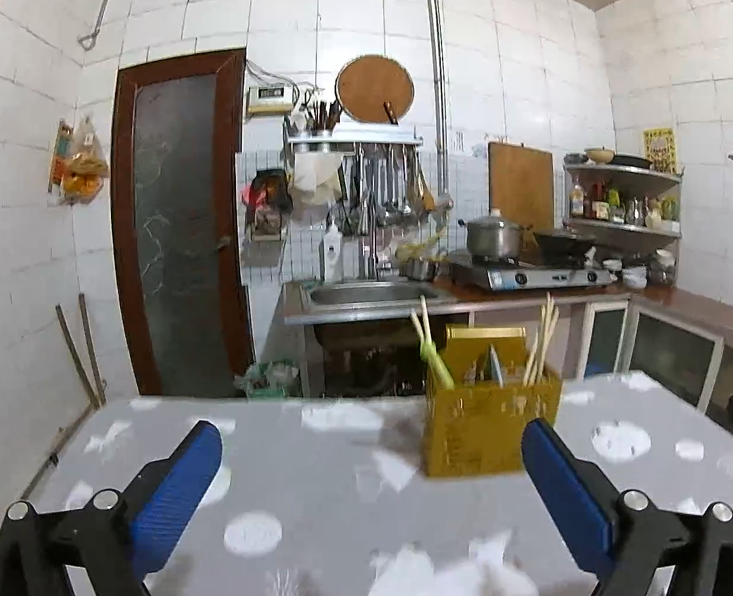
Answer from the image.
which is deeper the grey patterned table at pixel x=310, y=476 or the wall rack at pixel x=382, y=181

wall rack

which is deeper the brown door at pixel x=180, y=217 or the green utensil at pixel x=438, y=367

brown door

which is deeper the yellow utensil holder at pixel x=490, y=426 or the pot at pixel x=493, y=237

pot

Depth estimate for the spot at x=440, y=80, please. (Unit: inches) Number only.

61.3

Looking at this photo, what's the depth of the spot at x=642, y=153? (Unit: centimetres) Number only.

164.8

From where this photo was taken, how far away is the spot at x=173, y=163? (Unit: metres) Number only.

1.411

